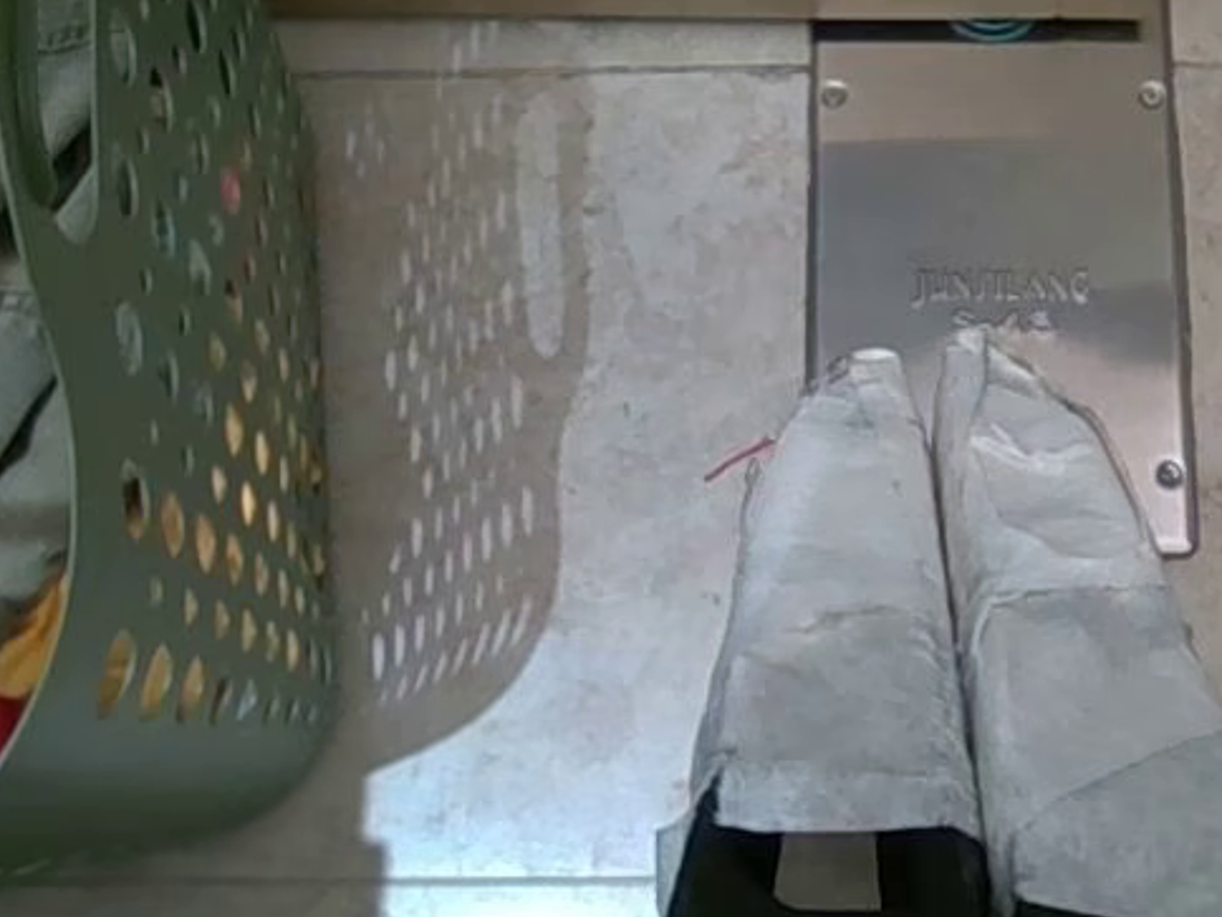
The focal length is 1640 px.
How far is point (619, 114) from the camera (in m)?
0.69
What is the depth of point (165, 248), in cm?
43.7
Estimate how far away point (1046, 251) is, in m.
0.67
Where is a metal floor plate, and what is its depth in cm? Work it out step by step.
Position in the image: (1001, 183)
Edge pixels: (805, 292), (1184, 283)
Size in pixels = √((1184 - 805)² + (292 - 283)²) = 379 px
Real size ≈ 15.5 cm
Depth = focal length × real size / size in pixels = 1640 × 15.5 / 379 = 67.1 cm
